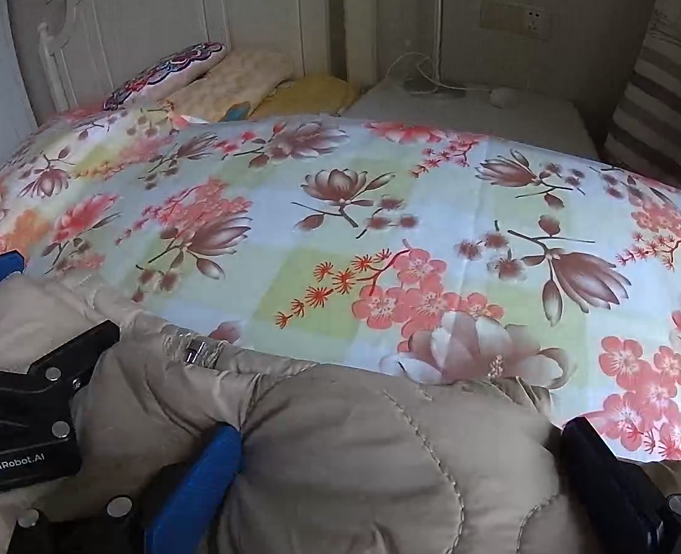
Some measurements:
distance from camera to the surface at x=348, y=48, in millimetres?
875 millimetres
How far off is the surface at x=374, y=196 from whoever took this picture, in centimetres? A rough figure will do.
26 centimetres
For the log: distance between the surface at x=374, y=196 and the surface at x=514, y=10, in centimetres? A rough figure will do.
82 centimetres
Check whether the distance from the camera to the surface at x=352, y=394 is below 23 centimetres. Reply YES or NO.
YES
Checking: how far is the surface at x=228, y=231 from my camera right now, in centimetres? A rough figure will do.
25 centimetres
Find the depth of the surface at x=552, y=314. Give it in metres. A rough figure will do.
0.17 metres
